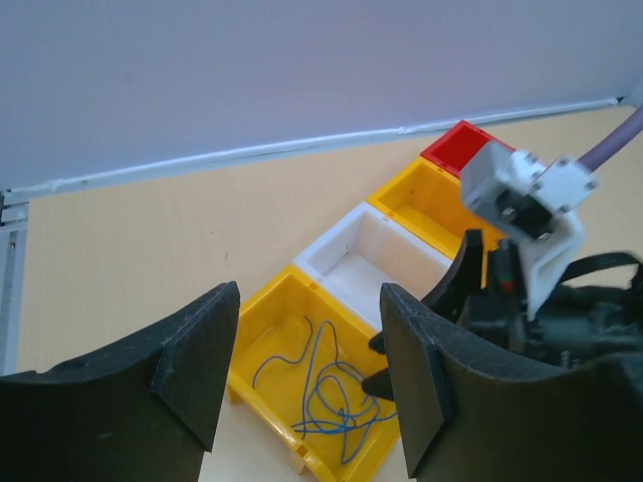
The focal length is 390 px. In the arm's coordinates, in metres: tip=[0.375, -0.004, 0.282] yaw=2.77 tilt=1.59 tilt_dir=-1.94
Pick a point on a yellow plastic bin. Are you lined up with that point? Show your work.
Yellow plastic bin: pixel (276, 321)
Going straight down, the gripper lands at: (296, 430)
Error right in the image ≈ -0.023 m
Error up in the image ≈ 0.126 m
Image right, in the arm's axes = (cos(yaw), sin(yaw)) = (cos(2.77), sin(2.77)) = (-0.932, 0.363)
Image up, in the arm's axes = (-sin(yaw), cos(yaw)) = (-0.363, -0.932)
Move = error right × image right + error up × image up = -0.023 × (-0.932, 0.363) + 0.126 × (-0.363, -0.932) = (-0.024, -0.126) m
Target = tip + move = (0.375, -0.004) + (-0.024, -0.126) = (0.351, -0.130) m
Distance to move = √((-0.024)² + (-0.126)²) = 0.128 m
Lined up (within 0.02 m)? 0.128 ≥ 0.02, so no
